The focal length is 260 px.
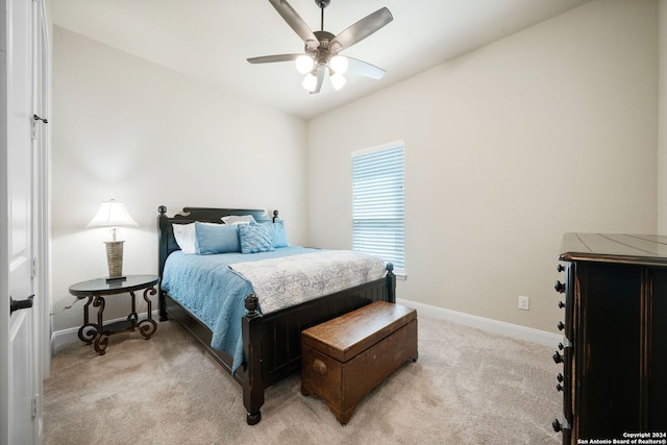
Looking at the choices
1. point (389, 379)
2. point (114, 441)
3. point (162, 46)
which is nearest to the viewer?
point (114, 441)

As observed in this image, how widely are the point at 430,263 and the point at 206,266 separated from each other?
7.91 ft

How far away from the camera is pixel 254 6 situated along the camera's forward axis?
2172 millimetres

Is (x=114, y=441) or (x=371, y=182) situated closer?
(x=114, y=441)

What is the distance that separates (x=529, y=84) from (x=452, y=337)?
2.50 m

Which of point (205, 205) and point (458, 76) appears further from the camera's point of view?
point (205, 205)

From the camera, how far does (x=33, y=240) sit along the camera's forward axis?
125 cm

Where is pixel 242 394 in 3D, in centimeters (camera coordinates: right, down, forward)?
(-61, 115, 175)

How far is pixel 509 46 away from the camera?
2.54m

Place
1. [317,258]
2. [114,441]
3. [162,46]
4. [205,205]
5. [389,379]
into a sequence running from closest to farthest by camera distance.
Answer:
[114,441] < [389,379] < [317,258] < [162,46] < [205,205]

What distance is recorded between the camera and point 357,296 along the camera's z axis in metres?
2.25

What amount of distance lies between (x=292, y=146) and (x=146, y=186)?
2.23 m

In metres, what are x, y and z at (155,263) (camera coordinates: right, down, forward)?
(-2.05, 0.47, 3.01)

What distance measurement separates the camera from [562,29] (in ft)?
7.45

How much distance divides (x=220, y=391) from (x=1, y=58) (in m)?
1.92

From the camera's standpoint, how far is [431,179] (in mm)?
3096

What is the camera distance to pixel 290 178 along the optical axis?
4414mm

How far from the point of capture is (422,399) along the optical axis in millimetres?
1669

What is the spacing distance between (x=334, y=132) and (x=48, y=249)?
3.49 m

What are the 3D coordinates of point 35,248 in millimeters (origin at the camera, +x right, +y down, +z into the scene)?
(-1462, 128, 1285)

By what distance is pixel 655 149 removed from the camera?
193cm

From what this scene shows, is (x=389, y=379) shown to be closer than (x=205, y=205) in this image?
Yes

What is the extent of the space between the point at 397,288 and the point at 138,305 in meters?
3.08
